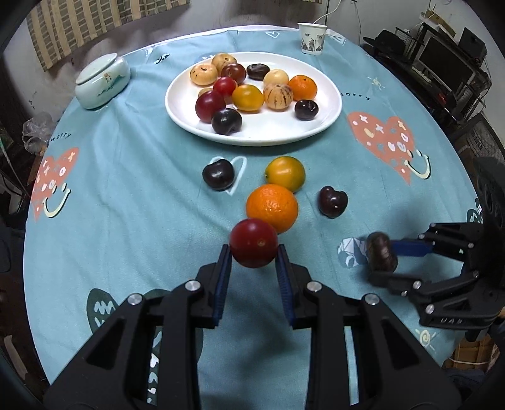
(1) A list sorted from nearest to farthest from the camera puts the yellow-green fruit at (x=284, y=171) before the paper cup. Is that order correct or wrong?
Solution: correct
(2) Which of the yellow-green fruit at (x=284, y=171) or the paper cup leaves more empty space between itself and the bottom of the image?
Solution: the paper cup
